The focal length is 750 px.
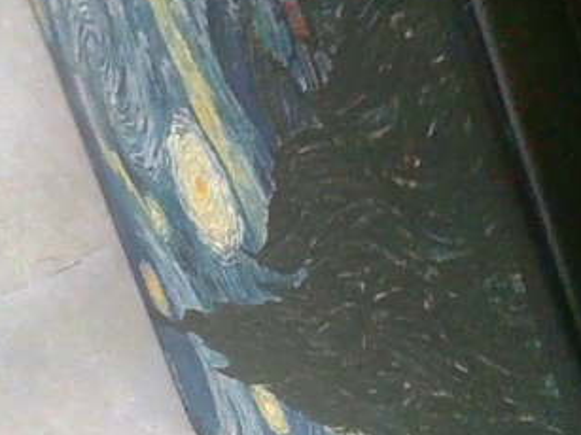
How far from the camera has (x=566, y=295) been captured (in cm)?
7.9

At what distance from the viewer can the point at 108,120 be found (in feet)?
0.649

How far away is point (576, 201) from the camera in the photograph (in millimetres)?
79

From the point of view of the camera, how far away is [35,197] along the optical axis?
0.227 meters

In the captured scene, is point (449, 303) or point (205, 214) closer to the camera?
point (449, 303)

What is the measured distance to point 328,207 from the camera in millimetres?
114

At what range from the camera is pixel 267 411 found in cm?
17.6

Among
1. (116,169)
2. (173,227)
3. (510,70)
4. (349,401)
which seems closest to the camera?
(510,70)

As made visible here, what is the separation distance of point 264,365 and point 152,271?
63 millimetres

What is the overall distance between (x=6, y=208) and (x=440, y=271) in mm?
164

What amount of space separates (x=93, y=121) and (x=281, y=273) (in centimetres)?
9.7

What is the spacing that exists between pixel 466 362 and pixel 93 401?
0.537ft

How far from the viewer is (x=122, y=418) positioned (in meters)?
0.239

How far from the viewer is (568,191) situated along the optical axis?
7.8 centimetres

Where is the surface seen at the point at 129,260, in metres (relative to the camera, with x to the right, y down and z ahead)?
(-0.049, 0.013, 0.235)

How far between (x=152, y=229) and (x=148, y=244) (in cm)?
1.0

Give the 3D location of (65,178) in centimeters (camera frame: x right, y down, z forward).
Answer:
(-6.8, -1.2, 23.0)

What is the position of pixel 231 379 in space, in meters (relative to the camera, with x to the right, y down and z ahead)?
(-0.014, 0.040, 0.190)

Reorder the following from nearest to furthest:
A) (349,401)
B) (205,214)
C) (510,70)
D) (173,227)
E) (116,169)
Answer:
(510,70)
(349,401)
(205,214)
(173,227)
(116,169)

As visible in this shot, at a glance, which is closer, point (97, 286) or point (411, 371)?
point (411, 371)

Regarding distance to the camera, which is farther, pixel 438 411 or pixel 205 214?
pixel 205 214

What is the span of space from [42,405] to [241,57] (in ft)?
0.495

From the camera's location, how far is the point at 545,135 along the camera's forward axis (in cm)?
7.7
